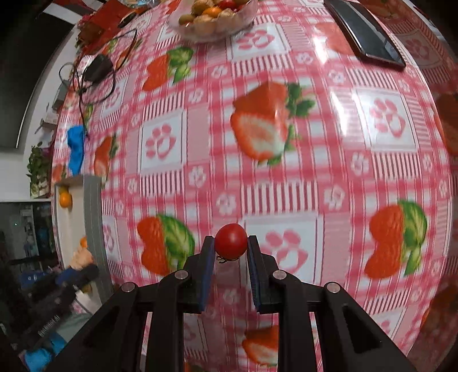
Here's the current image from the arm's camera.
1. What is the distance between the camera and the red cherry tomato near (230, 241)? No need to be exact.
11cm.
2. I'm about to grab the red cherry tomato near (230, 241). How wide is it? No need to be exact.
2cm.
